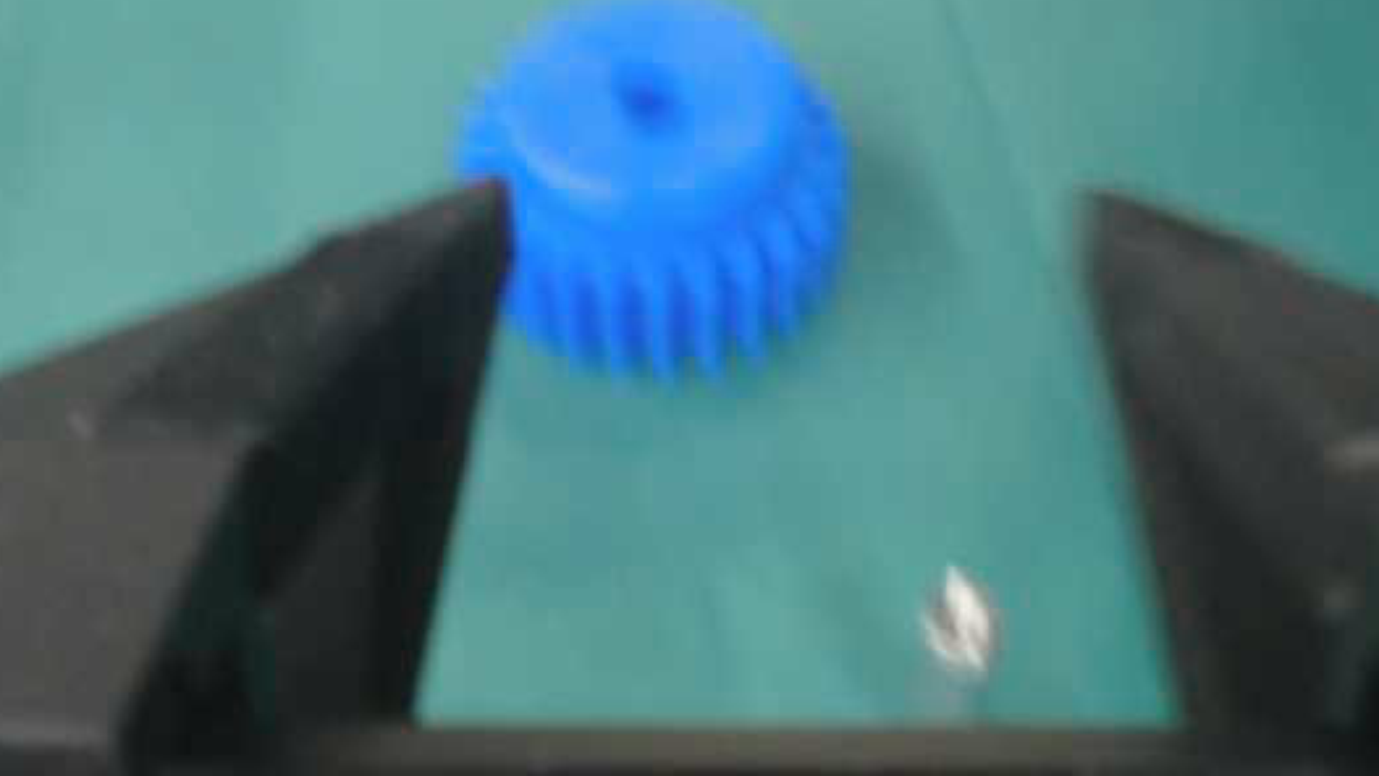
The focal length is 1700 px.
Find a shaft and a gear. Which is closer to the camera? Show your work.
Shaft: pixel (958, 622), depth ~ 27.6 cm
Gear: pixel (659, 182), depth ~ 32.4 cm
Comparison: 27.6 < 32.4
Closer to the camera: shaft
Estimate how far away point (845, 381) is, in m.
0.345
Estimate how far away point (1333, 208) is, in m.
0.380
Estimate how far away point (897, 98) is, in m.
0.401
